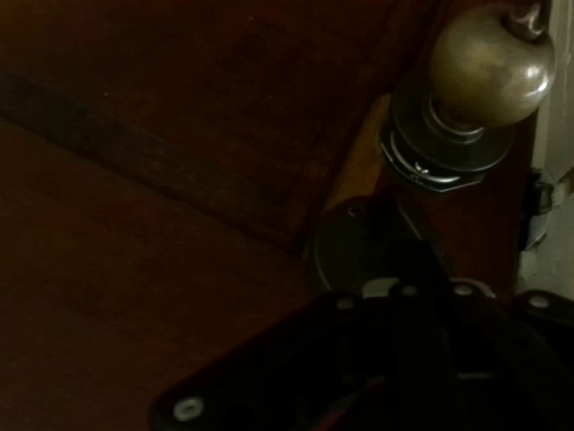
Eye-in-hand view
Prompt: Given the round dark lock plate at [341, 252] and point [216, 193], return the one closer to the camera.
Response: The round dark lock plate at [341, 252]

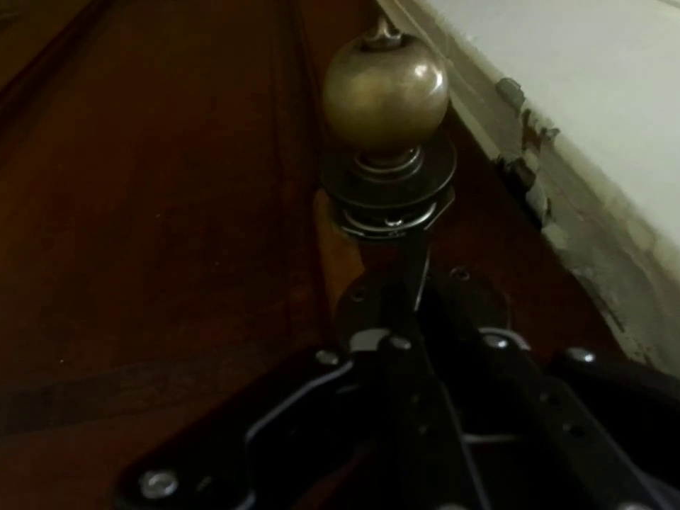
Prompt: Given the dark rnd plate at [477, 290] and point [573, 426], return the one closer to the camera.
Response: Point [573, 426]

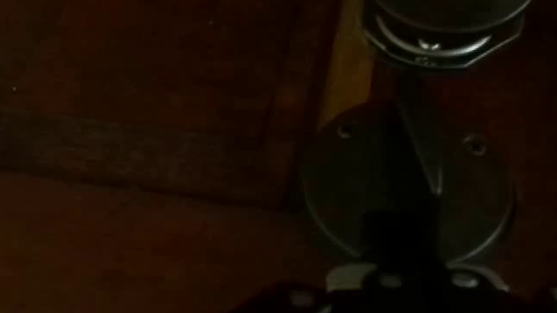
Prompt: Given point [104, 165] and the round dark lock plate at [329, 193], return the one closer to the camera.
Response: The round dark lock plate at [329, 193]

